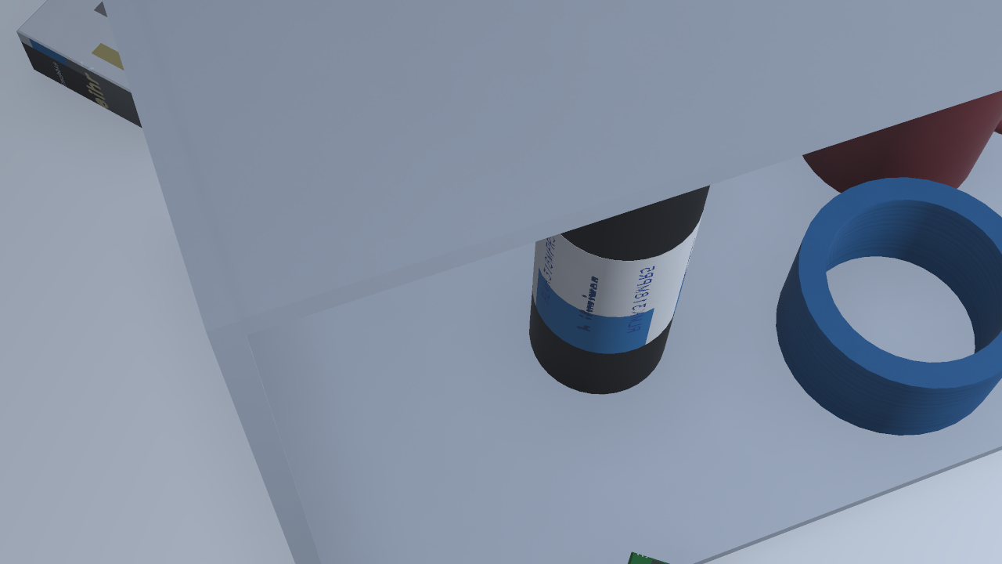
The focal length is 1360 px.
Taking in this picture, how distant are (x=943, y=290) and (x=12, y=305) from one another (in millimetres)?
415

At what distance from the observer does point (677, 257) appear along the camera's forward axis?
49.2 cm

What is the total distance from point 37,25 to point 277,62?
410mm

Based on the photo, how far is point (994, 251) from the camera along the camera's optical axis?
1.856ft

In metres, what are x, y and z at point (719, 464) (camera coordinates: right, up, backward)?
(0.091, -0.076, -0.565)

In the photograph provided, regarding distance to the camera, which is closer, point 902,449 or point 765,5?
point 765,5

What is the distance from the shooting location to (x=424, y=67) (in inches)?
10.88

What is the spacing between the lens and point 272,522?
1.827 feet

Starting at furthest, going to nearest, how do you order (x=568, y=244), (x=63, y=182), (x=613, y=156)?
(x=63, y=182), (x=568, y=244), (x=613, y=156)

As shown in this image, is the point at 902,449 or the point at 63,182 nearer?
the point at 902,449

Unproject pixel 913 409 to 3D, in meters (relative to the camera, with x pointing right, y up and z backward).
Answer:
(0.167, -0.051, -0.549)

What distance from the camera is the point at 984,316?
58.5cm

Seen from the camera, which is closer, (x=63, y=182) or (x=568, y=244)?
(x=568, y=244)

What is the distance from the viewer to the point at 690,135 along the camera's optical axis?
0.269 m

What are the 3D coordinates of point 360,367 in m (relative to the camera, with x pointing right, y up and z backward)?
(-0.060, -0.037, -0.584)

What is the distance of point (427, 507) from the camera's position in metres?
0.554

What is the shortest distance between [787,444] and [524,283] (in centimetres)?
13.4

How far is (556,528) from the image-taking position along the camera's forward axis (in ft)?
1.808

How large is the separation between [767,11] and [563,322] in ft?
0.860

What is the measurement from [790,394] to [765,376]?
13 mm

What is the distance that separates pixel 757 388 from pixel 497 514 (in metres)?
0.125

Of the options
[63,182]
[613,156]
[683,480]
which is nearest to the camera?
[613,156]

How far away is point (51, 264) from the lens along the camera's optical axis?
61.3 cm
